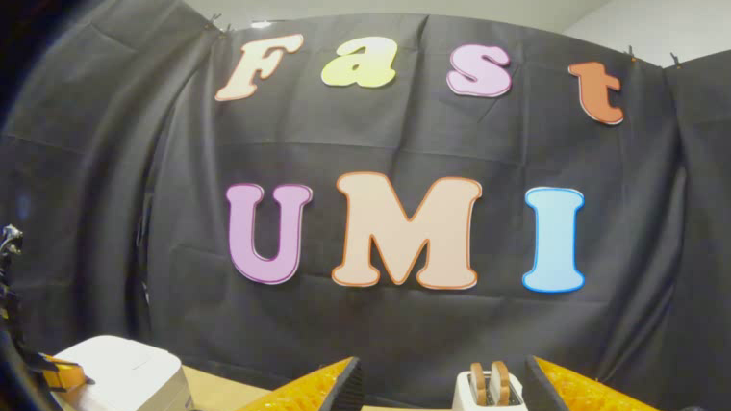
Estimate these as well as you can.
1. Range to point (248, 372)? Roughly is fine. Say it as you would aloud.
seventy-seven centimetres
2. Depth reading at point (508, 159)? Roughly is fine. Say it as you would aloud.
seventy-five centimetres
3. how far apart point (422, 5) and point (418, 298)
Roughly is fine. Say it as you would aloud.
two hundred thirty-five centimetres
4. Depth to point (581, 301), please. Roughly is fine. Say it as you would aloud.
sixty-one centimetres
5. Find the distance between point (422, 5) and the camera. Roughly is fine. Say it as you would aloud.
one hundred ninety centimetres
